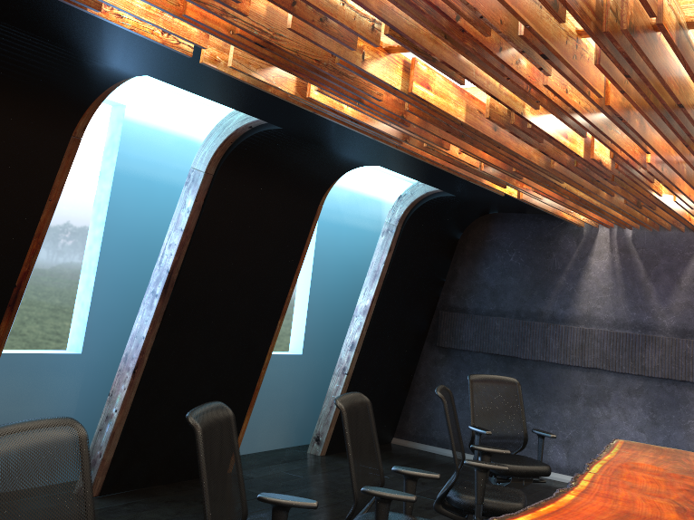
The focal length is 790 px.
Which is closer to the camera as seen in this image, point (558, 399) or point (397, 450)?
point (558, 399)

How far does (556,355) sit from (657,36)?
684 centimetres

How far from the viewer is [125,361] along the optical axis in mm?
6782

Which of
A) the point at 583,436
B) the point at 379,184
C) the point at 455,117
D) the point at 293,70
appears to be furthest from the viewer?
the point at 379,184

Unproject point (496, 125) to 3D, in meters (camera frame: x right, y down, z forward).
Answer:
(1.01, -0.90, 5.30)

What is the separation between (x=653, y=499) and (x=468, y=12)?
336cm

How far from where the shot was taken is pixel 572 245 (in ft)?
32.5

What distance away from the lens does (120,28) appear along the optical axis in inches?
162

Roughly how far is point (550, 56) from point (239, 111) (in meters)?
3.47

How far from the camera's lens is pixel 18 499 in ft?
9.29

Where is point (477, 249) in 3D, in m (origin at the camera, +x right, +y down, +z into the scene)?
(1.70, -0.14, 10.56)

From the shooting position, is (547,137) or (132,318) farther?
(132,318)

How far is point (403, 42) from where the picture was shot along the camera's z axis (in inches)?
136

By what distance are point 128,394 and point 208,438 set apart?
332 centimetres

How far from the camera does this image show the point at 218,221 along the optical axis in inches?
270

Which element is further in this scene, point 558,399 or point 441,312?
point 441,312

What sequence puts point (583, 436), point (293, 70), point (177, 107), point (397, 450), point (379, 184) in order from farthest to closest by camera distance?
point (379, 184) > point (397, 450) > point (583, 436) > point (177, 107) > point (293, 70)

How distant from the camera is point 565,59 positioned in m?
3.44

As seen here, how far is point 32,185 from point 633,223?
6643mm

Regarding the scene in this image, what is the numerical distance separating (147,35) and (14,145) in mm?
1745

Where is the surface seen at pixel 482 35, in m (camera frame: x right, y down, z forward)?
(0.59, -0.97, 3.35)

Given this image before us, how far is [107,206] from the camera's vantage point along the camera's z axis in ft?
23.8

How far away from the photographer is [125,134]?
732cm
